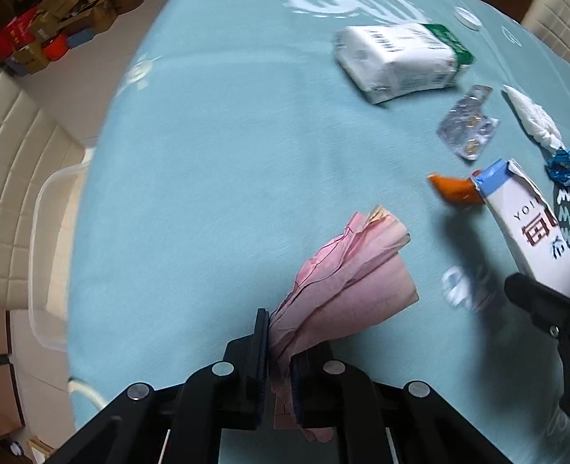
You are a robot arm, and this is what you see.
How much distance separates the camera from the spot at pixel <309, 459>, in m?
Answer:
0.122m
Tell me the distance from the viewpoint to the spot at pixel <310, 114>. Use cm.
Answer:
17.0cm
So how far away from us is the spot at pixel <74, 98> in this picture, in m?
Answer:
1.069m
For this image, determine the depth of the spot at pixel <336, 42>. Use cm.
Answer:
16.5cm
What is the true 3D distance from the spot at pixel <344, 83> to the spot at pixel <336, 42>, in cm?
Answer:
3.4cm
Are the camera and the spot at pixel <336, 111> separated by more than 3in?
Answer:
Yes
